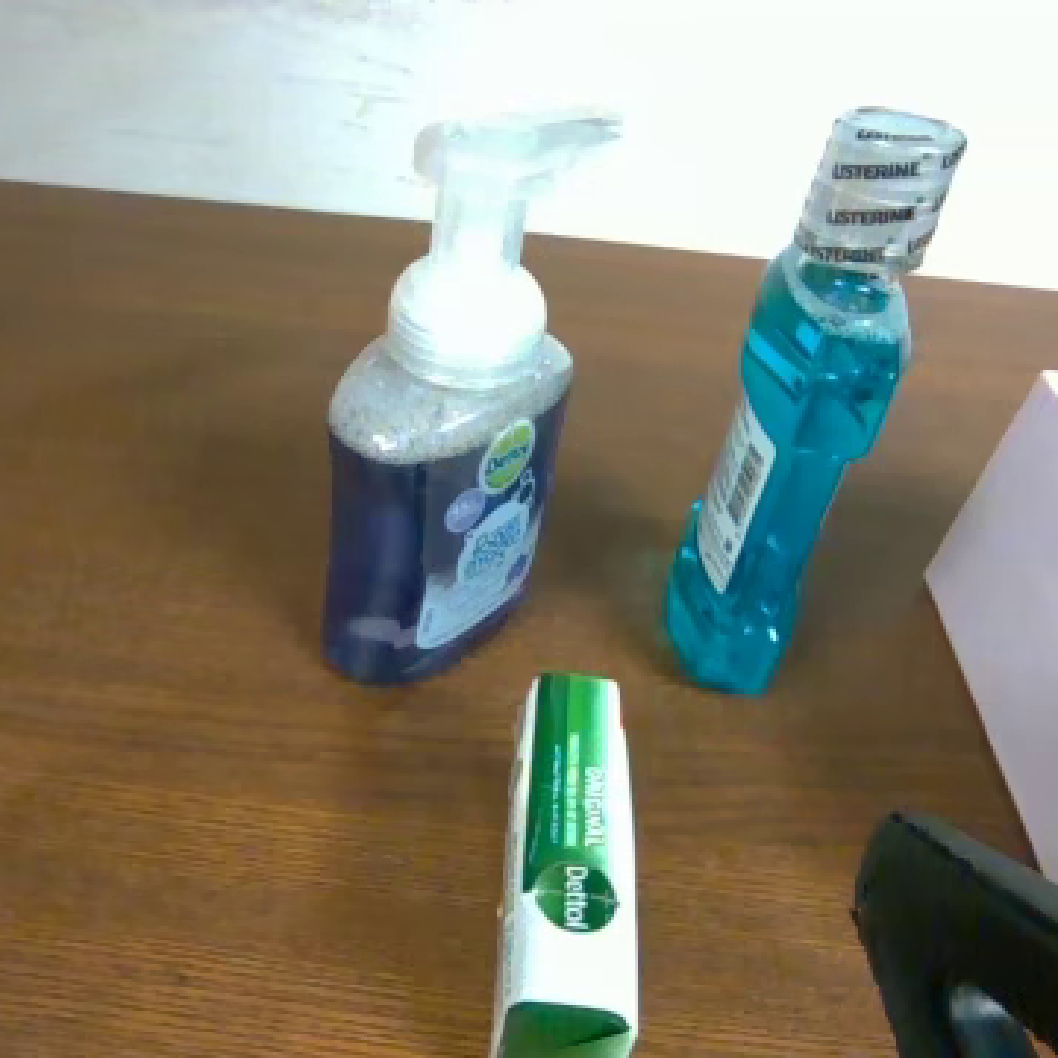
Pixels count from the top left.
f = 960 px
How long is the blue mouthwash bottle at pixel [803, 415] at its longest point?

~17.7 cm.

Is the blue mouthwash bottle at pixel [803, 415]'s width bigger than 2 cm? Answer yes or no.

Yes.

Measure how far the green-and-white Dettol box at pixel [568, 862] and the soap pump bottle at pixel [451, 474] are from each other.

~10.5 cm.

Which is farther out, the soap pump bottle at pixel [451, 474] or the green-and-white Dettol box?

The soap pump bottle.

